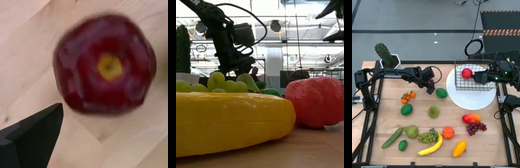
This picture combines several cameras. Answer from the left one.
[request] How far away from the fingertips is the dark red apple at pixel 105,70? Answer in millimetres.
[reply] 39
